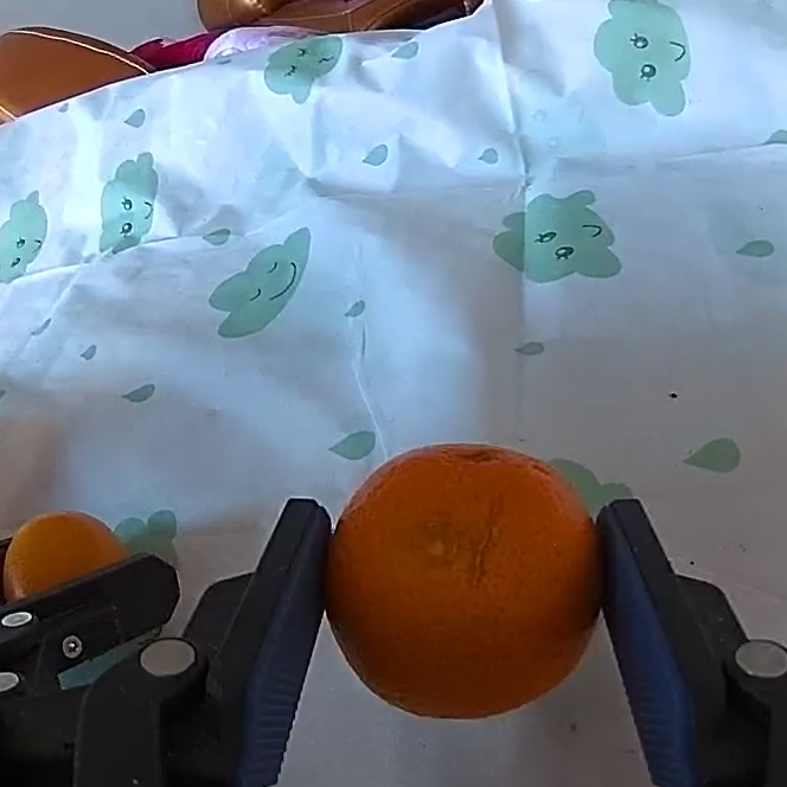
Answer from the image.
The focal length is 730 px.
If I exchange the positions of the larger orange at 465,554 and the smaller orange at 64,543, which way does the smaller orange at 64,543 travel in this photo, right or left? right
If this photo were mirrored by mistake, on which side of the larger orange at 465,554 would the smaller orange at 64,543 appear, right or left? right
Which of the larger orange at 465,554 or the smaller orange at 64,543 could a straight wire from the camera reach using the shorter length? the larger orange
